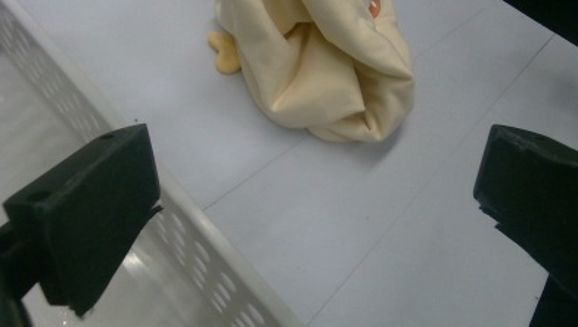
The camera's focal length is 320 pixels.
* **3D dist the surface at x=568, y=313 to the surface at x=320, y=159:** 20.8cm
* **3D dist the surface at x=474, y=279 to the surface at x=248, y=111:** 20.7cm
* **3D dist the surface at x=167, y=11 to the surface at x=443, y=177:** 28.7cm
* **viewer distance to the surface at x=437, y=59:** 35.1cm
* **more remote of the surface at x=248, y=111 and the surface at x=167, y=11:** the surface at x=167, y=11
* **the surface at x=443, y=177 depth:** 26.4cm
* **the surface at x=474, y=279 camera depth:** 22.1cm
